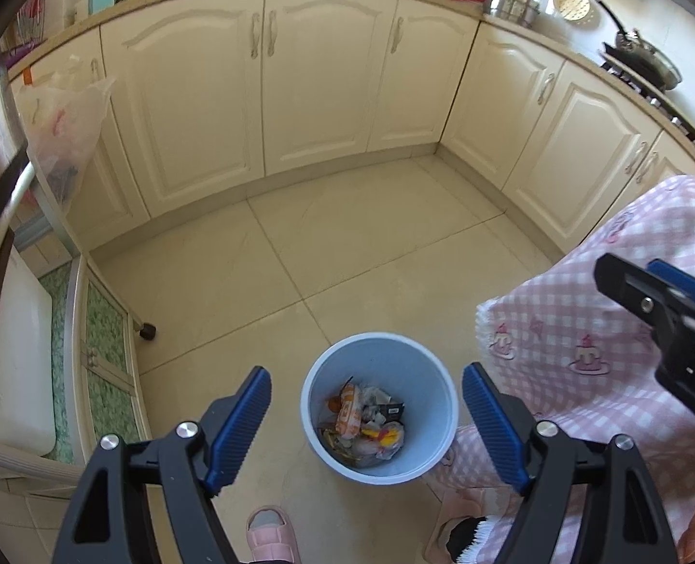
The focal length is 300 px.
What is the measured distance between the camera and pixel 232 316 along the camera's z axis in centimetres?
75.6

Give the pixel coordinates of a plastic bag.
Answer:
(69, 128)

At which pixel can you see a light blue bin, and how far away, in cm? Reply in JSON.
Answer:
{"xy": [426, 388], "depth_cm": 50.4}

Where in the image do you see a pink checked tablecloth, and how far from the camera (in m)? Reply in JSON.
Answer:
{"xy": [604, 335], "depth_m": 0.209}

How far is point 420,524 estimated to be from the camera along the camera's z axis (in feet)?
1.615

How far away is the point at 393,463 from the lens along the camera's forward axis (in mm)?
474

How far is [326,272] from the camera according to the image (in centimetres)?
87.3

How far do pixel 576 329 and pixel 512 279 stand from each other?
770 millimetres

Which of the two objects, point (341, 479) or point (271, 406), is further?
point (271, 406)

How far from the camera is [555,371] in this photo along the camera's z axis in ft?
0.923

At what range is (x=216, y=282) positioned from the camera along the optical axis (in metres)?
0.810

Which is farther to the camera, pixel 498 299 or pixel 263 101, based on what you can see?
pixel 263 101

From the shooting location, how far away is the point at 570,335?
25.9cm

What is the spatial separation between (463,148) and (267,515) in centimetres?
150.5

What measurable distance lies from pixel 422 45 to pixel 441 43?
0.101 metres

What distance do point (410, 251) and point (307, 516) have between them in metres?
0.818

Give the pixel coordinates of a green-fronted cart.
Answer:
(107,355)

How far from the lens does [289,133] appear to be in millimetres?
891

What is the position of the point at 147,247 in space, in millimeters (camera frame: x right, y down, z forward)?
(-693, -125, 855)

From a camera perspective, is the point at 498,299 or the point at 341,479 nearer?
the point at 498,299

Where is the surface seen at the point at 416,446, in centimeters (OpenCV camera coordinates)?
(12.3, 30.1, 47.3)
